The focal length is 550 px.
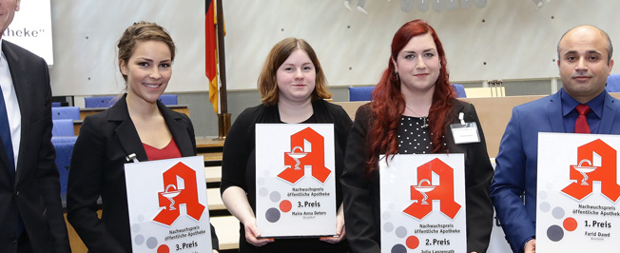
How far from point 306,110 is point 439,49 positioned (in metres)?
0.49

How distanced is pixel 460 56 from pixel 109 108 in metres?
5.69

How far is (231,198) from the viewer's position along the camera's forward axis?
1.84 meters

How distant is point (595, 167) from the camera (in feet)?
4.86

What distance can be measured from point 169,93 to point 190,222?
552 centimetres

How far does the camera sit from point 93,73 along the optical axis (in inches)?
281

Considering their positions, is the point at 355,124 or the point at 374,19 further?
the point at 374,19

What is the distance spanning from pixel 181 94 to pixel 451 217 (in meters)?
6.04

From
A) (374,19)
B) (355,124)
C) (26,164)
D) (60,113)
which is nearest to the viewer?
(26,164)

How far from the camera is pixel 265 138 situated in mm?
1720

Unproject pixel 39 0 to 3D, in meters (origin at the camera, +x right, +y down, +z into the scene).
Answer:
(-3.20, -1.50, 6.66)

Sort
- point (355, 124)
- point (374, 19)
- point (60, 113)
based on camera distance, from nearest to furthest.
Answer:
point (355, 124) < point (60, 113) < point (374, 19)

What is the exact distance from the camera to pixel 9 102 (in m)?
1.46

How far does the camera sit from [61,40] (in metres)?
7.05

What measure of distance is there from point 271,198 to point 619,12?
20.9 feet

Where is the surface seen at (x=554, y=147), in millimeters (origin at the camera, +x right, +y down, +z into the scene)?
(675, 59, 1495)

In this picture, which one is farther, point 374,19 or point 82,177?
point 374,19

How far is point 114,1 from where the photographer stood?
276 inches

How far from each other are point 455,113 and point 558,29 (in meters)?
5.70

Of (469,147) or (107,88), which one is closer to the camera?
(469,147)

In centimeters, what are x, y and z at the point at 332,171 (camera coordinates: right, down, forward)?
(7, 14, 173)

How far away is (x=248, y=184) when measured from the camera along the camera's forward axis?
73.3 inches

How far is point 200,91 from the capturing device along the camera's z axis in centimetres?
716
